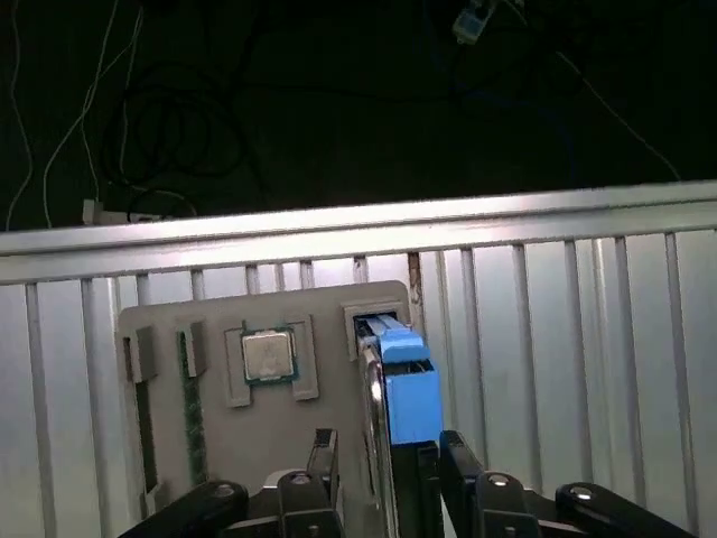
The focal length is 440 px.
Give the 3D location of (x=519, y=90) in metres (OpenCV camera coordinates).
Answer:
(0.430, -0.493, 1.176)

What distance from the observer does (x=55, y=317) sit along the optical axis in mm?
317

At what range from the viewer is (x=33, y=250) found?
1.037ft

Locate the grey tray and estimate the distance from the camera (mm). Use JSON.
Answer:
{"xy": [326, 315], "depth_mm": 317}

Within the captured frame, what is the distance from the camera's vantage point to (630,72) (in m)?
1.192

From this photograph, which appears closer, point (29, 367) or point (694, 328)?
point (29, 367)

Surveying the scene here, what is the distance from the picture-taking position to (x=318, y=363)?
1.034ft

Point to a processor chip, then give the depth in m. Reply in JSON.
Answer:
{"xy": [270, 356], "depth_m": 0.303}

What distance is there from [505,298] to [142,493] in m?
0.288

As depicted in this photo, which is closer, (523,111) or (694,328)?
(694,328)

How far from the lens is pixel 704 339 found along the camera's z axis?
0.337 metres

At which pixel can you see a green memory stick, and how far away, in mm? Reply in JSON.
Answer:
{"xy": [193, 416], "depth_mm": 296}

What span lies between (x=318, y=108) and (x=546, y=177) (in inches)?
24.92

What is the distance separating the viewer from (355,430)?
317 mm

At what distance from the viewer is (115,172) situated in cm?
114.4

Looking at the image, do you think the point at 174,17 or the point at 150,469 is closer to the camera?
the point at 150,469

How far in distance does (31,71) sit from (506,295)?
1375 mm

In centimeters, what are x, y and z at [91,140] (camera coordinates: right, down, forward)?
(-69.7, -35.0, 114.4)

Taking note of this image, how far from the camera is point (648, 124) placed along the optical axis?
1.197m

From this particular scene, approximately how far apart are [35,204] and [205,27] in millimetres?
639
